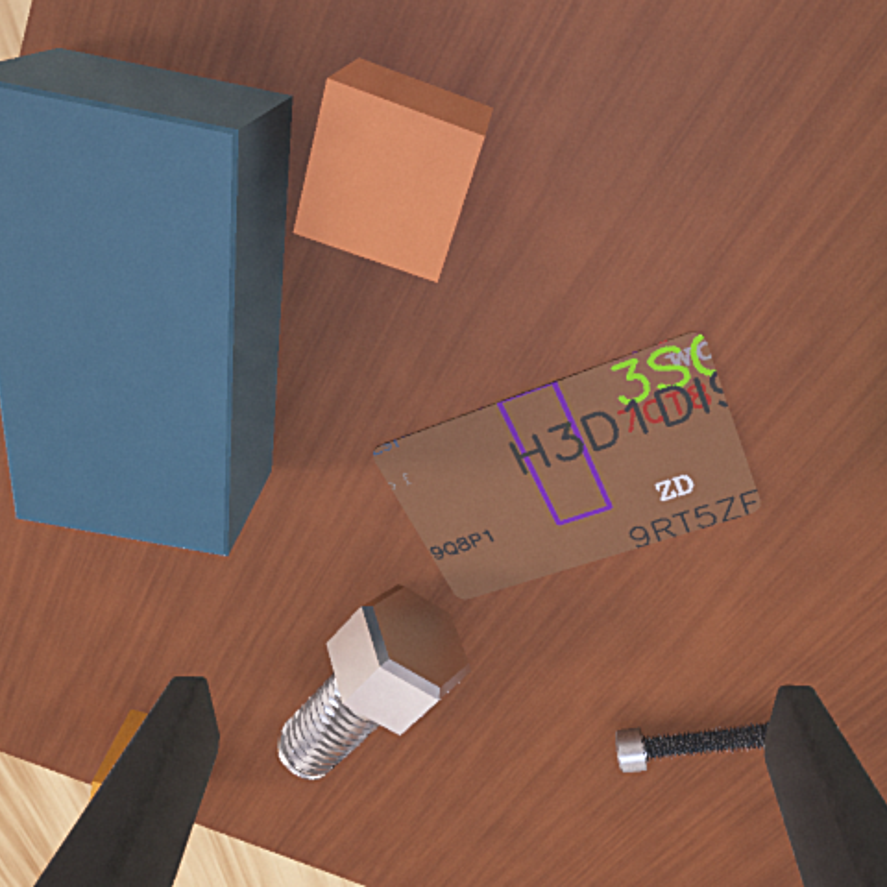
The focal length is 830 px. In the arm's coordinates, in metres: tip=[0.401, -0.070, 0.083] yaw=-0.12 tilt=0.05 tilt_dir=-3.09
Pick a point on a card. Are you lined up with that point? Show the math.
Card: at (575, 470)
Going straight down, the gripper lands at: (514, 379)
Error right in the picture ~ 0.016 m
Error up in the picture ~ -0.024 m
Picture right, in the arm's axes = (cos(yaw), sin(yaw)) = (cos(-0.12), sin(-0.12)) = (0.993, -0.120)
Picture up, in the arm's axes = (-sin(yaw), cos(yaw)) = (0.120, 0.993)
Move = error right * picture right + error up * picture up = 0.016 * (0.993, -0.120) + (-0.024) * (0.120, 0.993) = (0.013, -0.026) m
Goal = tip + move = (0.401, -0.070) + (0.013, -0.026) = (0.414, -0.096) m
Distance to move = sqrt(0.013**2 + (-0.026)**2) = 0.029 m
Lined up (within 0.02 m)? 0.029 >= 0.02, so no
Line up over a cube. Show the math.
Cube: at (390, 167)
Going straight down, the gripper lands at: (514, 379)
Error right in the picture ~ -0.023 m
Error up in the picture ~ 0.056 m
Picture right, in the arm's axes = (cos(yaw), sin(yaw)) = (cos(-0.12), sin(-0.12)) = (0.993, -0.120)
Picture up, in the arm's axes = (-sin(yaw), cos(yaw)) = (0.120, 0.993)
Move = error right * picture right + error up * picture up = -0.023 * (0.993, -0.120) + 0.056 * (0.120, 0.993) = (-0.016, 0.058) m
Goal = tip + move = (0.401, -0.070) + (-0.016, 0.058) = (0.385, -0.012) m
Distance to move = sqrt((-0.016)**2 + 0.058**2) = 0.060 m
Lined up to begin with (within 0.02 m)? 0.060 >= 0.02, so no
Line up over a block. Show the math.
Block: at (130, 289)
Going straight down, the gripper lands at: (514, 379)
Error right in the picture ~ -0.071 m
Error up in the picture ~ 0.035 m
Picture right, in the arm's axes = (cos(yaw), sin(yaw)) = (cos(-0.12), sin(-0.12)) = (0.993, -0.120)
Picture up, in the arm's axes = (-sin(yaw), cos(yaw)) = (0.120, 0.993)
Move = error right * picture right + error up * picture up = -0.071 * (0.993, -0.120) + 0.035 * (0.120, 0.993) = (-0.066, 0.043) m
Goal = tip + move = (0.401, -0.070) + (-0.066, 0.043) = (0.335, -0.027) m
Distance to move = sqrt((-0.066)**2 + 0.043**2) = 0.079 m
Lined up to begin with (within 0.02 m)? 0.079 >= 0.02, so no
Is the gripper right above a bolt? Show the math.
Bolt: at (376, 680)
Going straight down, the gripper lands at: (514, 379)
Error right in the picture ~ -0.033 m
Error up in the picture ~ -0.069 m
Picture right, in the arm's axes = (cos(yaw), sin(yaw)) = (cos(-0.12), sin(-0.12)) = (0.993, -0.120)
Picture up, in the arm's axes = (-sin(yaw), cos(yaw)) = (0.120, 0.993)
Move = error right * picture right + error up * picture up = -0.033 * (0.993, -0.120) + (-0.069) * (0.120, 0.993) = (-0.041, -0.065) m
Goal = tip + move = (0.401, -0.070) + (-0.041, -0.065) = (0.360, -0.135) m
Distance to move = sqrt((-0.041)**2 + (-0.065)**2) = 0.077 m
Lined up (within 0.02 m)? 0.077 >= 0.02, so no
